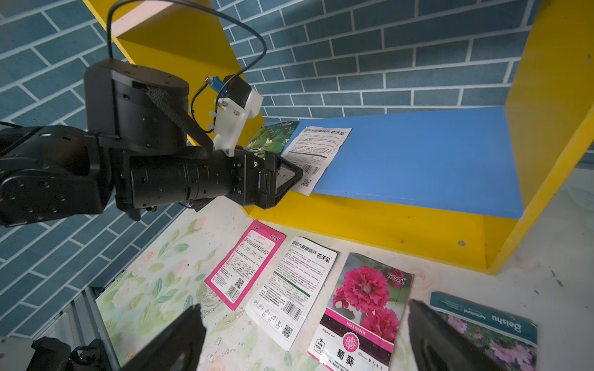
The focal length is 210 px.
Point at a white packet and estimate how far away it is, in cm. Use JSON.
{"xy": [279, 305], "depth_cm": 38.5}
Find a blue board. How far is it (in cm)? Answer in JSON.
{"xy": [436, 160], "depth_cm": 30.6}
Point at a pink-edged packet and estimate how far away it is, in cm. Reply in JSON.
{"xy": [236, 273], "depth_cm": 46.1}
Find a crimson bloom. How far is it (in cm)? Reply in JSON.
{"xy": [382, 322], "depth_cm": 32.1}
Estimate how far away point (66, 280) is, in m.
0.559
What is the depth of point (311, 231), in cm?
47.2
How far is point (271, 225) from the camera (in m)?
0.522
